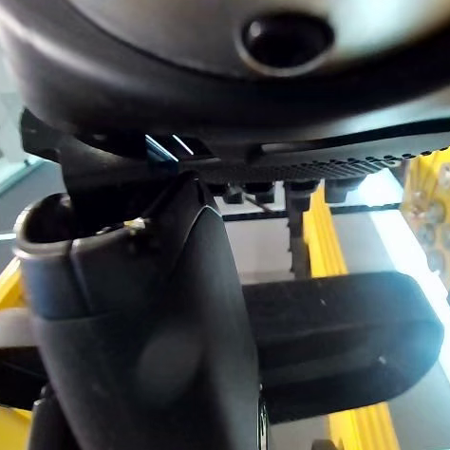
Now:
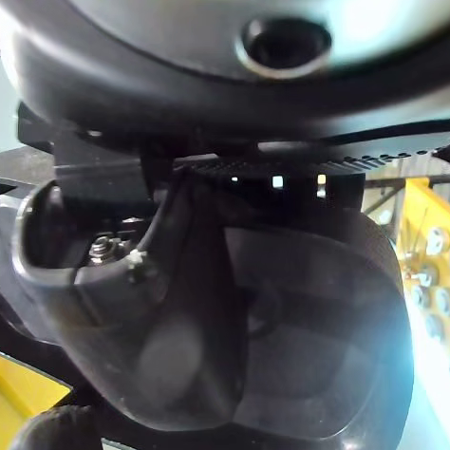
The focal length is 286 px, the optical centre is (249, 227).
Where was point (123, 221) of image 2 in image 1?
moved
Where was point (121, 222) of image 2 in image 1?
moved
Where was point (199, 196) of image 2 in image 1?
moved
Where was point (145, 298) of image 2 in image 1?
on the gripper
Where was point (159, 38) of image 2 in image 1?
on the gripper
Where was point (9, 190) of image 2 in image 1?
hidden
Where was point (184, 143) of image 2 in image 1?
on the gripper
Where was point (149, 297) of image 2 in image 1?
on the gripper
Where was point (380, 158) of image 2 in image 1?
on the gripper
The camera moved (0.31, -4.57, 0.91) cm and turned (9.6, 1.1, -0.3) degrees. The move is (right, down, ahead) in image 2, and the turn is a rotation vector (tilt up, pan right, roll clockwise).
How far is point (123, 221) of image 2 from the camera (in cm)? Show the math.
In image 1: it moved, so can't triangulate
Depth ~ 7.7 cm
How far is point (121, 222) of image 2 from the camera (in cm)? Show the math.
In image 1: it moved, so can't triangulate
Depth ~ 7.7 cm
